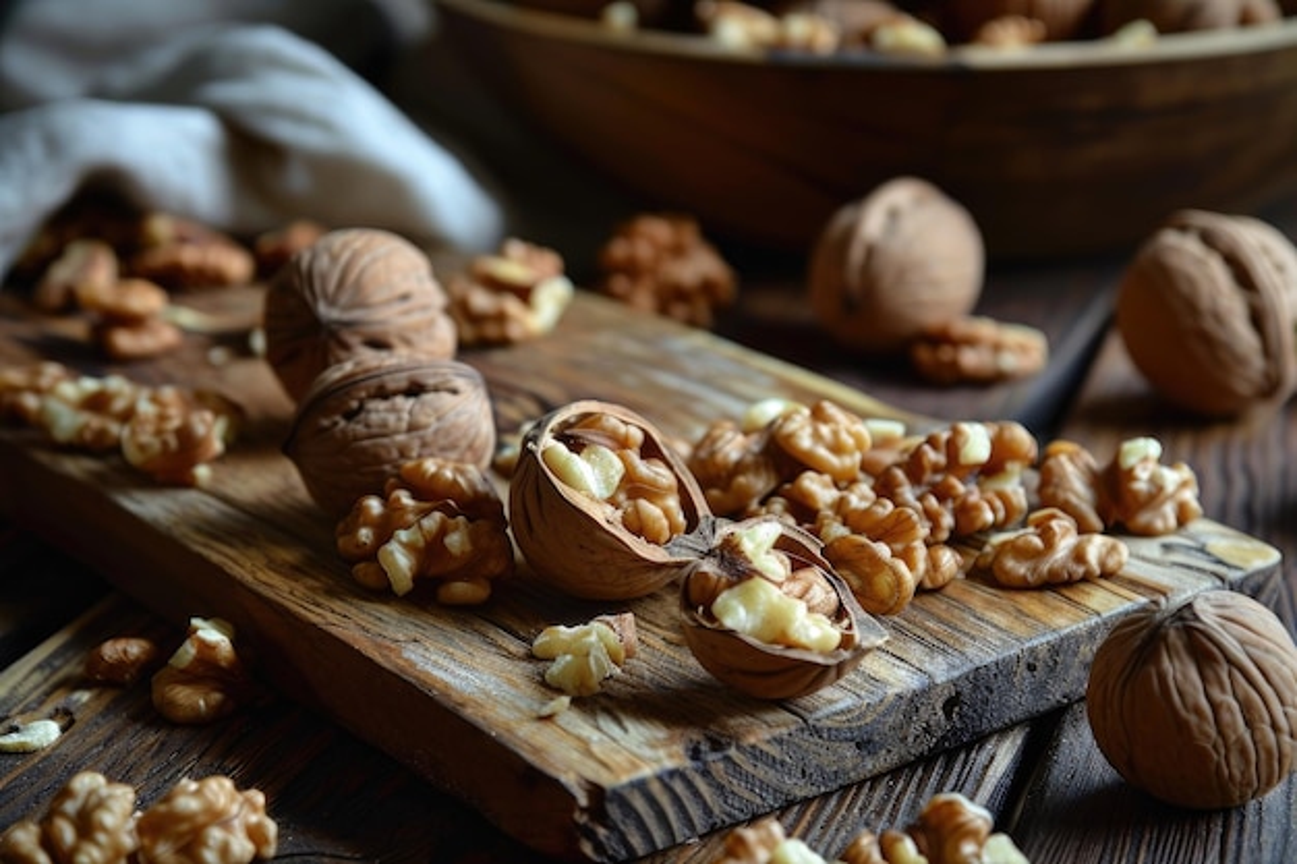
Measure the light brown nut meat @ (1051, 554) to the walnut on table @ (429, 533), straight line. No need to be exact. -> Around 11 centimeters.
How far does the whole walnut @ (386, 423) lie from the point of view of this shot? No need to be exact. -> Around 50 centimeters.
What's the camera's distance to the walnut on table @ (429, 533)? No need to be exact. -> Around 48 centimeters.
